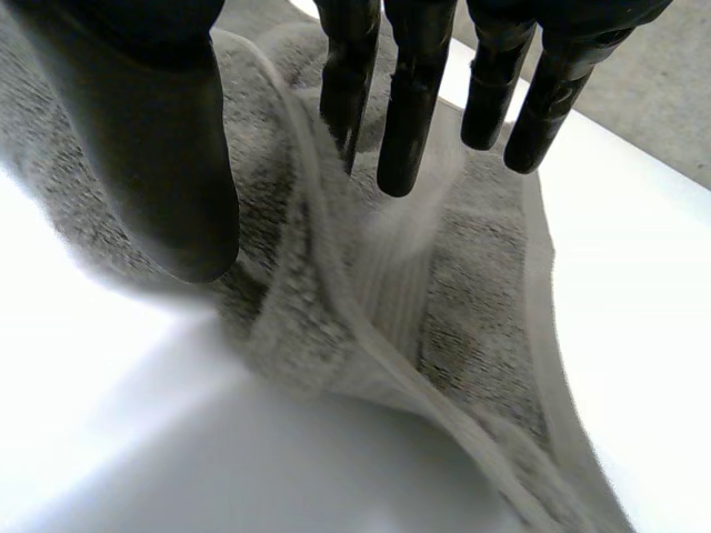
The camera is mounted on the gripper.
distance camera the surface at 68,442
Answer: 16.6 cm
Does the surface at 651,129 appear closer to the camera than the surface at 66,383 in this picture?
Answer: no
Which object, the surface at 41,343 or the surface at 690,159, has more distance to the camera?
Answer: the surface at 690,159
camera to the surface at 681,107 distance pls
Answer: 54.2 cm
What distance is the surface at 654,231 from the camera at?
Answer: 42.7 cm
